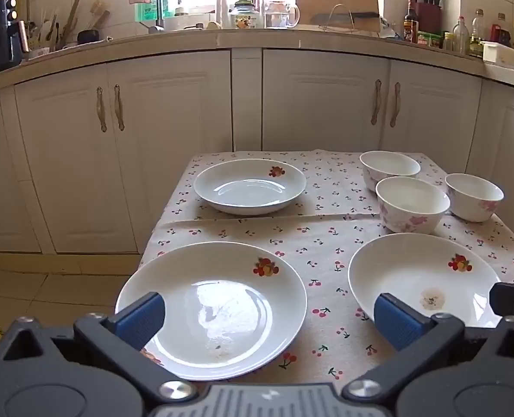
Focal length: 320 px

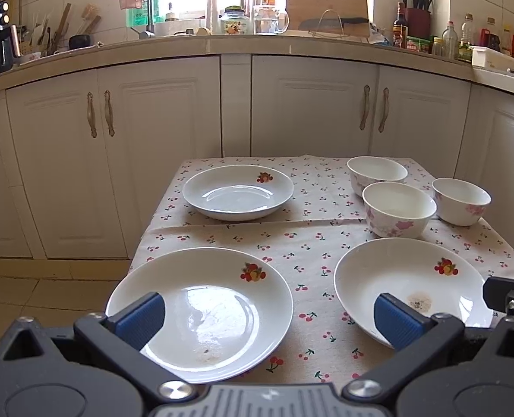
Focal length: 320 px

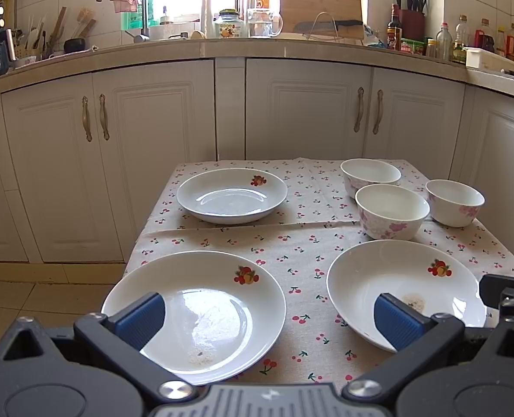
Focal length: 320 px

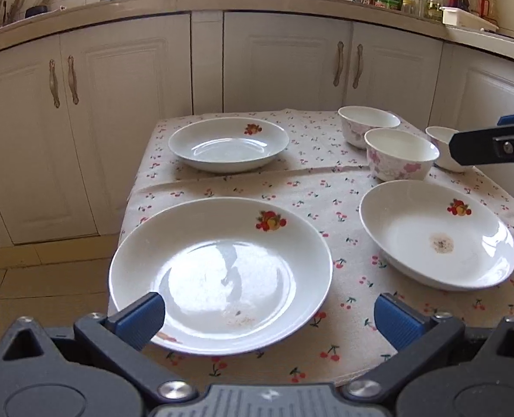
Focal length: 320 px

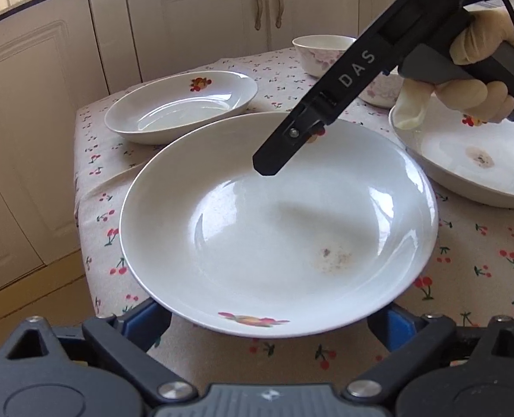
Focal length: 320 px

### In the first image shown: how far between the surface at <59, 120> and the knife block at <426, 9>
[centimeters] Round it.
149

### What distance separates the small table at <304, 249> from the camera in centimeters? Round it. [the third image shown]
42

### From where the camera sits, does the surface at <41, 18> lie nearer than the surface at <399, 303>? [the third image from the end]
no

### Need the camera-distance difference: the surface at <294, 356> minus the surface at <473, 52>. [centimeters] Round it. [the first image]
-70

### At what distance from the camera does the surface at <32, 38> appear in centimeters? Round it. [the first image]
105

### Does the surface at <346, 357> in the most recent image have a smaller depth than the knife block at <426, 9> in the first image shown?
yes

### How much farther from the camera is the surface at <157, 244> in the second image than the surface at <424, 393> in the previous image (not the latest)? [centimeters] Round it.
38

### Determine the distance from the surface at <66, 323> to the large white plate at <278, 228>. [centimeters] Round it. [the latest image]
89

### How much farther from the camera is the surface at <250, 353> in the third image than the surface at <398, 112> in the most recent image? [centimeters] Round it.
8

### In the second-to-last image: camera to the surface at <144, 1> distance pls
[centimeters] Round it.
64

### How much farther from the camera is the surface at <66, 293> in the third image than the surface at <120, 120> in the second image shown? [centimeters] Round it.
20

